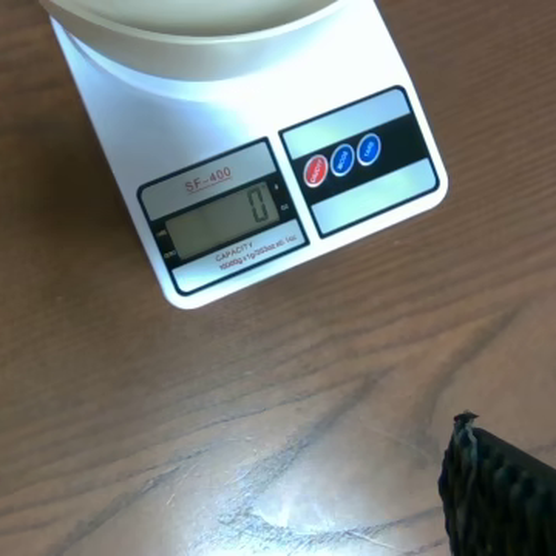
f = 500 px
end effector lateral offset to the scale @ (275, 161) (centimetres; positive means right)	2.9
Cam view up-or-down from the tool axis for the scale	up
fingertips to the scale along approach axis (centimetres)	16.7
